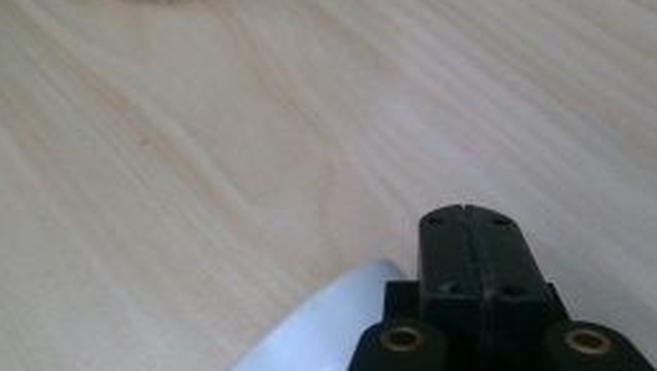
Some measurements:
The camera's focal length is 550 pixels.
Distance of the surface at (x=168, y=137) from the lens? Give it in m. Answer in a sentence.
In camera coordinates, the surface at (x=168, y=137) has a depth of 0.18 metres.
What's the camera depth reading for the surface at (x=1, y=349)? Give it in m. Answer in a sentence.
In camera coordinates, the surface at (x=1, y=349) has a depth of 0.16 metres.
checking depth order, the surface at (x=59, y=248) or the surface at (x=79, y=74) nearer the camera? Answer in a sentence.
Of the surface at (x=79, y=74) and the surface at (x=59, y=248), the one nearer the lens is the surface at (x=59, y=248).
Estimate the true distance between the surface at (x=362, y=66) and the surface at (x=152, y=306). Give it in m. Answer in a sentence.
From the surface at (x=362, y=66) to the surface at (x=152, y=306) it is 0.09 metres.
